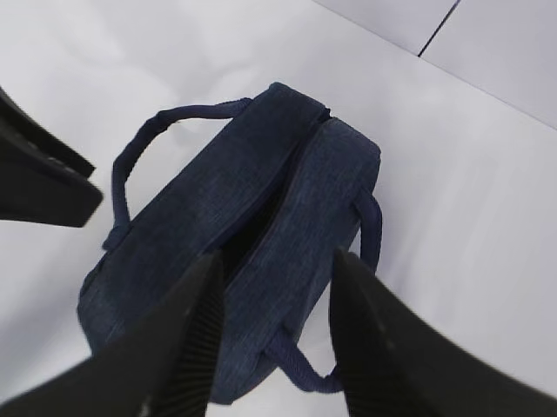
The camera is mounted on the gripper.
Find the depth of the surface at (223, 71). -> 52.1 cm.
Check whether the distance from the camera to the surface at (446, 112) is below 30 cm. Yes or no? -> No.
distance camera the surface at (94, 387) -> 6.3 cm.
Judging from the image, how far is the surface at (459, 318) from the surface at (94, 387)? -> 46.7 cm.
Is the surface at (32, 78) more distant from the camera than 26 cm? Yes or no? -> Yes.
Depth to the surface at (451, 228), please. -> 49.1 cm.
